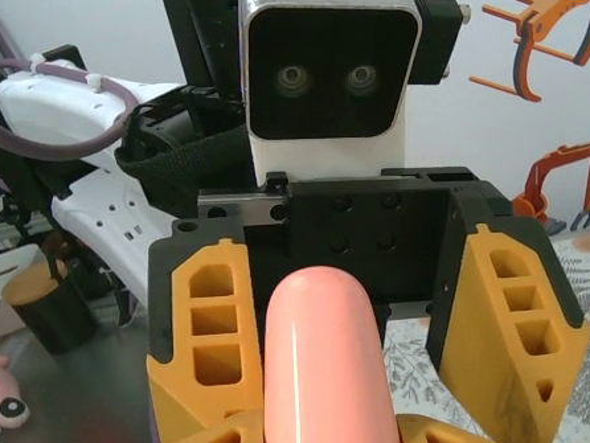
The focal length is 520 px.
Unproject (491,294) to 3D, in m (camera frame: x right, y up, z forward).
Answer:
(0.054, -0.020, 0.139)

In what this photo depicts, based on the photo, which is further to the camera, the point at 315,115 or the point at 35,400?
the point at 35,400

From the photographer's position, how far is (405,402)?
1.789ft

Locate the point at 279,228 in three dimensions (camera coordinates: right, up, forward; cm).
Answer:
(-0.5, -0.2, 17.3)

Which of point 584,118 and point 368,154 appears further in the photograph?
point 584,118

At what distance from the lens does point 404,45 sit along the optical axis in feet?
0.45

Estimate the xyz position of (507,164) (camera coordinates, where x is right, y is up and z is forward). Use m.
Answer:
(0.302, 0.081, 0.726)

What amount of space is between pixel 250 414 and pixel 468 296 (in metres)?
0.09

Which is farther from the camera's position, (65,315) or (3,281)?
(3,281)

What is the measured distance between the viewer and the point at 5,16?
2.177 ft

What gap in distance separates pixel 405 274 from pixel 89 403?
632mm

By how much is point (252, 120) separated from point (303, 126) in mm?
15

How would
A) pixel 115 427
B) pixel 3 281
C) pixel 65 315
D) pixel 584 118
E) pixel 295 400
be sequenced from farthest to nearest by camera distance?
pixel 3 281
pixel 65 315
pixel 584 118
pixel 115 427
pixel 295 400

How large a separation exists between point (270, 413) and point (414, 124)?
0.66 meters

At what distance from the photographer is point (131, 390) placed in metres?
0.69

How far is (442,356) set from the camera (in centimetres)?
17.5

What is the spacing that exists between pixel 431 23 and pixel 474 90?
22.96 inches

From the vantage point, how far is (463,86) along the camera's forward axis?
672 mm

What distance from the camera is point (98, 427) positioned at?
646mm

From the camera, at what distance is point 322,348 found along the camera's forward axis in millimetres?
87

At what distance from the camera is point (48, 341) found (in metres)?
0.77

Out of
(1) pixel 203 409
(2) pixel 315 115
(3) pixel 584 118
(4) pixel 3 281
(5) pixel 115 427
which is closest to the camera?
(1) pixel 203 409

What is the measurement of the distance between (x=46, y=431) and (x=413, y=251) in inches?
25.83
